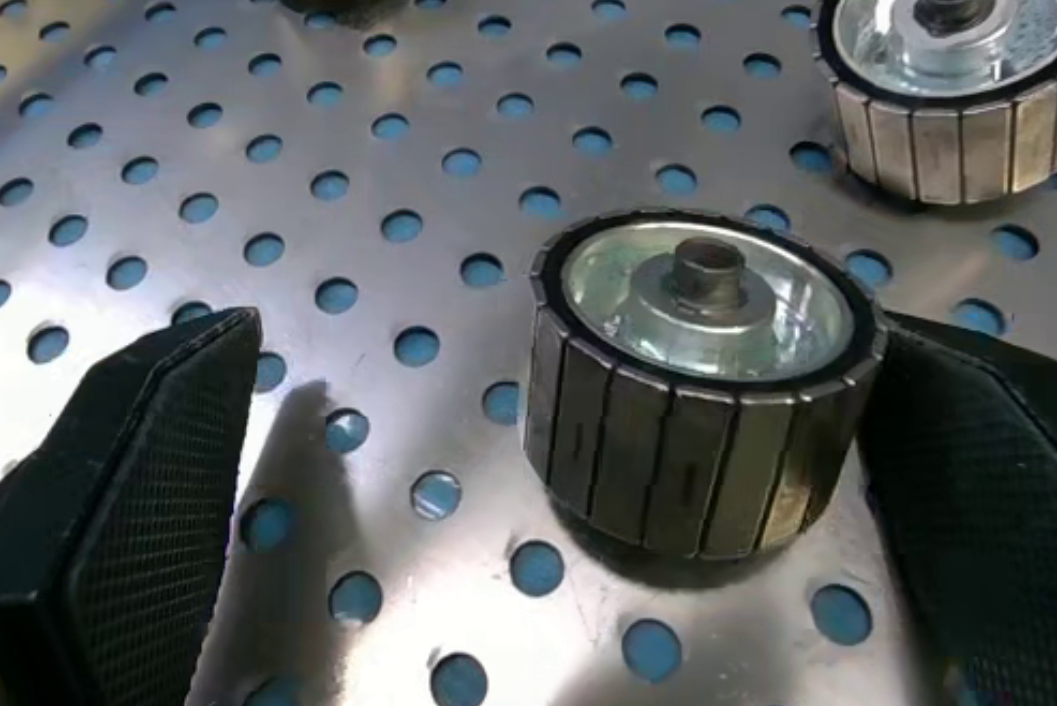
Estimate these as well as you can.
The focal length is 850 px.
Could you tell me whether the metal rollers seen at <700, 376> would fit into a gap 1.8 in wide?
Yes.

